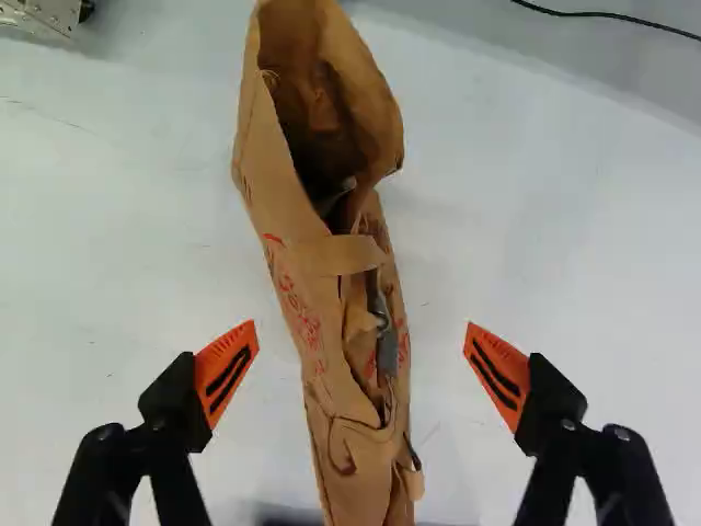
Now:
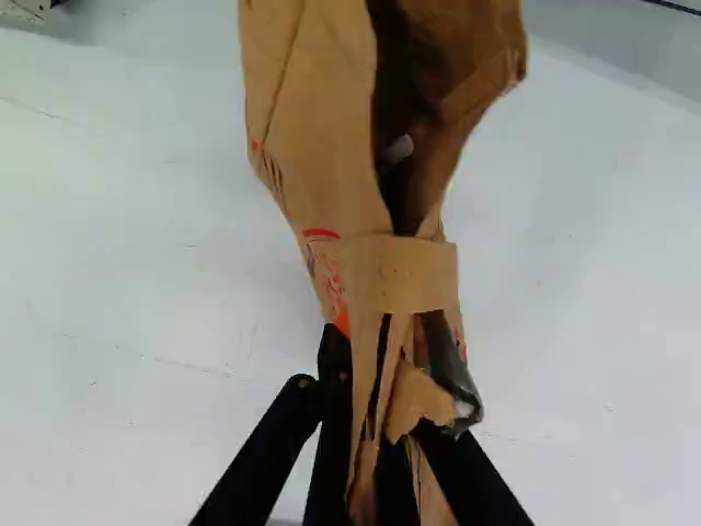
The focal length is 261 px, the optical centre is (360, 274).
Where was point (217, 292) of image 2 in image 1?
[222, 288]
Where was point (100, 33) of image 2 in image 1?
[119, 49]
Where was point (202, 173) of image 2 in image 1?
[211, 180]
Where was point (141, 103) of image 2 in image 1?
[157, 115]
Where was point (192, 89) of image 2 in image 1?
[204, 104]
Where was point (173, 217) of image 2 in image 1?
[183, 219]
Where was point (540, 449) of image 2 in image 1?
hidden
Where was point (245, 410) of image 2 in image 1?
[245, 399]
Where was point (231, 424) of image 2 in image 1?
[231, 413]
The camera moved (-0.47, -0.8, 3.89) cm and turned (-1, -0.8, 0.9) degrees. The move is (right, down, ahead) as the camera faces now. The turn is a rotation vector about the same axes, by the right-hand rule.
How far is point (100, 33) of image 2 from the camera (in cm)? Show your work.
In image 1: (119, 49)
Lens distortion: too large to triangulate
Depth by eye ≈ 33.5 cm
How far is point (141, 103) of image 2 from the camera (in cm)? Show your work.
In image 1: (157, 115)
Lens distortion: too large to triangulate
Depth by eye ≈ 35.5 cm
